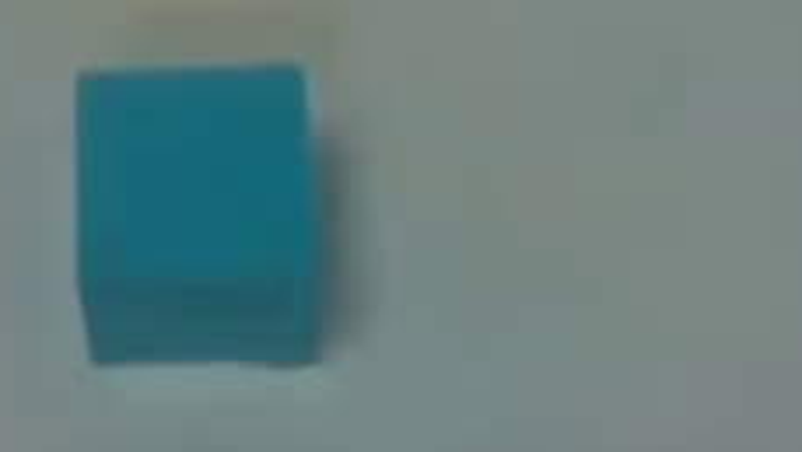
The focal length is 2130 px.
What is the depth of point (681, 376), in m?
0.386
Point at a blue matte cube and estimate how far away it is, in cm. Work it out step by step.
Position in the image: (194, 166)
Edges: (199, 71), (199, 359)
Size in the image = 359 - 71 = 288 px
Physical size ≈ 5.1 cm
Depth = focal length * physical size / size in the image = 2130 * 5.1 / 288 = 37.7 cm
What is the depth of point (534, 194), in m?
0.405
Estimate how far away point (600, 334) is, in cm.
39.0
